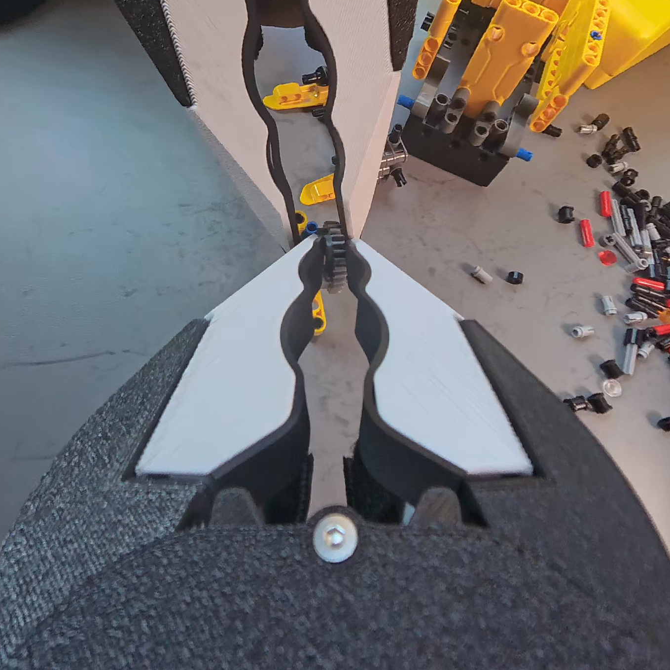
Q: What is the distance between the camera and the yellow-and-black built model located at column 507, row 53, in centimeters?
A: 16 centimeters
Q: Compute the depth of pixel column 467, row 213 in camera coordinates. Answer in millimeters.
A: 210 millimeters
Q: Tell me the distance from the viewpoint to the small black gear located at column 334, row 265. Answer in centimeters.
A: 14 centimeters
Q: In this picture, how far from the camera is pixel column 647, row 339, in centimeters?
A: 20 centimeters
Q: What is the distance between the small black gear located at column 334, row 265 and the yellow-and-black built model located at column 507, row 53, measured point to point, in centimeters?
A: 12 centimeters
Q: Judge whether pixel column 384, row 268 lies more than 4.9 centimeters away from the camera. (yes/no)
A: yes
